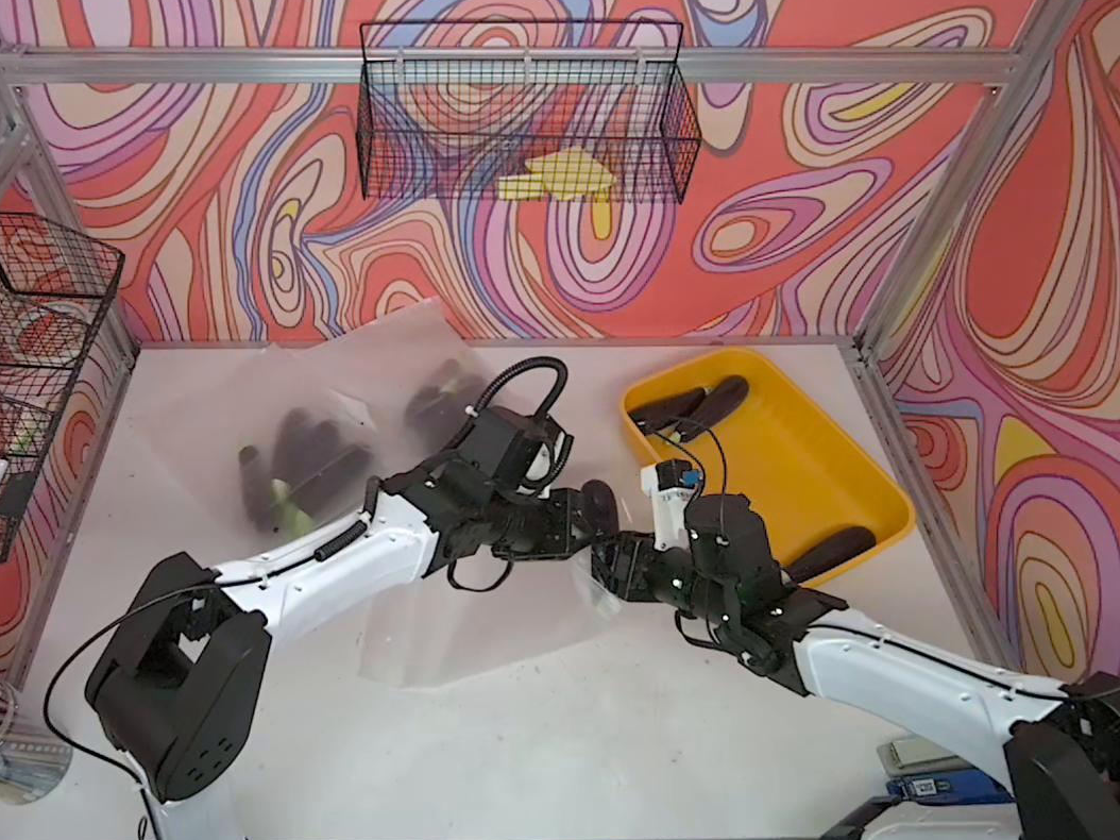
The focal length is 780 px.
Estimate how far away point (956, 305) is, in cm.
105.2
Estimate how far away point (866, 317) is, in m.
1.24
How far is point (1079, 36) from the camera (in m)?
0.85
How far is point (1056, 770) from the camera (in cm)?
42.9
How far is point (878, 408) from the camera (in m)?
1.18
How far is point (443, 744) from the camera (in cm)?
85.0
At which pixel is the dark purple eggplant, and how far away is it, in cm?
(255, 494), 101.9 cm
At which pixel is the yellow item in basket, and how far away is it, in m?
(562, 174), 0.927 m
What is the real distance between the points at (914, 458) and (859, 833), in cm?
65.4
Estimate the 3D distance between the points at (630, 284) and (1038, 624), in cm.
67.1
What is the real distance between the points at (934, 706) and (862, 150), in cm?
77.6
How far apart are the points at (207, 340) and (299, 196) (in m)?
0.32
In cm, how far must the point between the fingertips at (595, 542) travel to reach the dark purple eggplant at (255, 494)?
45.3
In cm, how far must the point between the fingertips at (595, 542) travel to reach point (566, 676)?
17.4
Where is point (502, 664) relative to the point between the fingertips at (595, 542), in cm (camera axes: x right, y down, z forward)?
-9.8, 15.0, 6.2
